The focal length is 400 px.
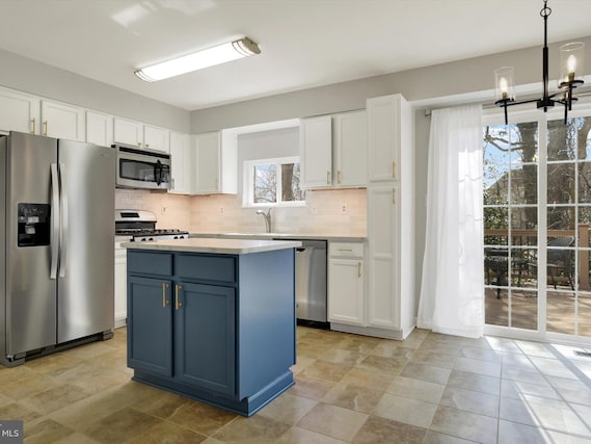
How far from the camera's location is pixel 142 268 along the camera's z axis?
2.66m

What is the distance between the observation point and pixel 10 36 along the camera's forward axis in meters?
3.13

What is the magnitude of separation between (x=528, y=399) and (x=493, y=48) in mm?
2769

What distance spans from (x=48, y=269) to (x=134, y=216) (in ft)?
4.85

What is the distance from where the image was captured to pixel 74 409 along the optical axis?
7.68 feet

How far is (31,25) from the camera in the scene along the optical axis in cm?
296

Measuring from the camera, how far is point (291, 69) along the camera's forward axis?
390 centimetres

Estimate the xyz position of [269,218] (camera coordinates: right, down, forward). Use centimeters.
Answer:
(-34, -4, 509)

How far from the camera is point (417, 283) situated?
421 centimetres

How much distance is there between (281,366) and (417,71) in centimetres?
302

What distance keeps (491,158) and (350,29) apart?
1.94 meters

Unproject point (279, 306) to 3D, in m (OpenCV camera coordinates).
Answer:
(-0.10, 0.56, 2.62)

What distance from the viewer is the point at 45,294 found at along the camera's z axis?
3220 millimetres

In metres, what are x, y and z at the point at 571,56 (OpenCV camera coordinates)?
(1.37, -0.82, 2.02)

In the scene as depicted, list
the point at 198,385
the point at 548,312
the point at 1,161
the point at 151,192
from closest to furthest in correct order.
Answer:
the point at 198,385 < the point at 1,161 < the point at 548,312 < the point at 151,192

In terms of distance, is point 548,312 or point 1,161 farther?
point 548,312

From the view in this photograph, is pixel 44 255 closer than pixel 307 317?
Yes

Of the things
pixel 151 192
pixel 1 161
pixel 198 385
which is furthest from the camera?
pixel 151 192

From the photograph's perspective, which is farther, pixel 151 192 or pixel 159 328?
pixel 151 192

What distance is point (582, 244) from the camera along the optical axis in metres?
3.61

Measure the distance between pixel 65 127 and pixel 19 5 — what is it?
4.37 ft

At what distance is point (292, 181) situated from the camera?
5134 mm

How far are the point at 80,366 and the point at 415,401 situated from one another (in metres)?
2.48
